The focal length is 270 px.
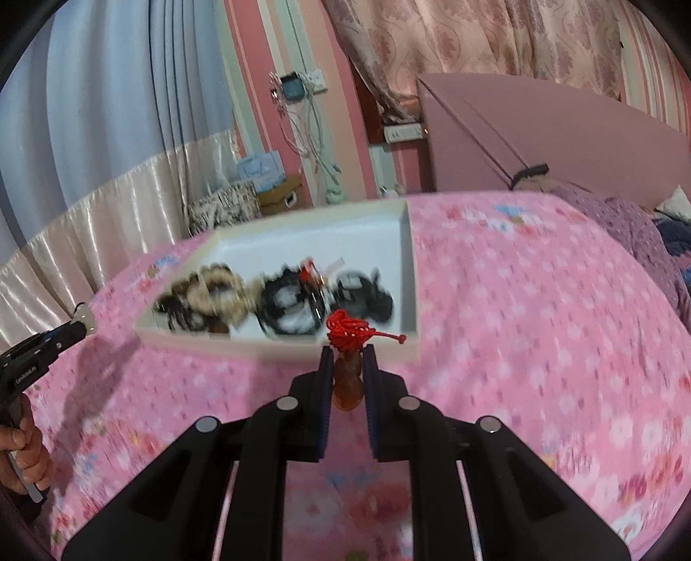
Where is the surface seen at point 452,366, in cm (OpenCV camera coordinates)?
(7.6, 5.9, 17.4)

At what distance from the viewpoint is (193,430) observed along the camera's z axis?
0.198 feet

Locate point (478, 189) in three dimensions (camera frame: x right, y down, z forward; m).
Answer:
(0.478, -0.341, 0.845)

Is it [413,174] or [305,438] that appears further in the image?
[413,174]

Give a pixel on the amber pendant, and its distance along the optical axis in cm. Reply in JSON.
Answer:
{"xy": [347, 380], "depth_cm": 11.3}

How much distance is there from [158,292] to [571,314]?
55.3cm

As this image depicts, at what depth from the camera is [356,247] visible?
1.100ft

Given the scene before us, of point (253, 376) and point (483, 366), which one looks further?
point (253, 376)

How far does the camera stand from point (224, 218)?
2.455 ft

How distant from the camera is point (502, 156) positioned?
2.504 ft

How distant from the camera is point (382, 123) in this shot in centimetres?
88.8

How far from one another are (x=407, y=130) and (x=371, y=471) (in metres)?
1.023

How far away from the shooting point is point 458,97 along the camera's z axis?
70.6 cm

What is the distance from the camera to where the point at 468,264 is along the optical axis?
9.83 inches

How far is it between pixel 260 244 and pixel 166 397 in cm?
27.4

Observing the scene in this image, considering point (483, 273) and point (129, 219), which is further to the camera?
point (129, 219)

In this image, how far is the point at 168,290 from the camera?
0.310m

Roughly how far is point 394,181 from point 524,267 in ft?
2.946

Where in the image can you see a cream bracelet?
(218, 287)
